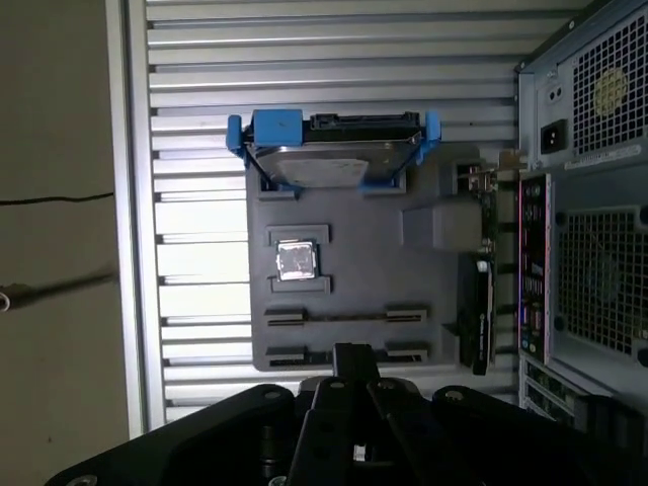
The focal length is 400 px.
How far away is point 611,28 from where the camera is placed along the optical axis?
0.27 m

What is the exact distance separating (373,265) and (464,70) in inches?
7.91

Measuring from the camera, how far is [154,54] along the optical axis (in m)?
0.37

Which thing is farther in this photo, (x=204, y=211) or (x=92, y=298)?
(x=92, y=298)

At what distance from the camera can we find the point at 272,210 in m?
0.37

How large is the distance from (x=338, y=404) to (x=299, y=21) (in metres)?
0.36

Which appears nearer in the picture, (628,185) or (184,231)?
(628,185)

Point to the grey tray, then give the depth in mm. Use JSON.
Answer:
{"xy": [354, 233], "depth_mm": 368}

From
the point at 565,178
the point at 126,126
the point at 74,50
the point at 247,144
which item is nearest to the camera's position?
the point at 247,144

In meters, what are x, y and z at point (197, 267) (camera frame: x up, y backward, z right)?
(-0.019, -0.377, -0.120)

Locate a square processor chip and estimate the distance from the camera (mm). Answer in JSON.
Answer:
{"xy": [296, 261], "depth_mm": 358}

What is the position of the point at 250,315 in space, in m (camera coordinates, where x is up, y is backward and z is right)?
(-0.064, -0.378, -0.070)

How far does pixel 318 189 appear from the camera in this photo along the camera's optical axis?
365 millimetres

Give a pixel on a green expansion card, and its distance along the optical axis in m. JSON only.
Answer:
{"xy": [476, 305], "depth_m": 0.303}

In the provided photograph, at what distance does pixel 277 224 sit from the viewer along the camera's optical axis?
14.42 inches

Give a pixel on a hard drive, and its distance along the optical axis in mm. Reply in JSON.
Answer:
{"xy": [334, 152], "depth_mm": 231}

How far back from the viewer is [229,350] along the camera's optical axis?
14.99 inches

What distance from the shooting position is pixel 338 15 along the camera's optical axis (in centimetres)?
36.7

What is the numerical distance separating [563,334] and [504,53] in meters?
0.26

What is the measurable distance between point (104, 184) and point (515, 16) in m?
1.15

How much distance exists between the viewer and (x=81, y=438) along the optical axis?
3.897 feet
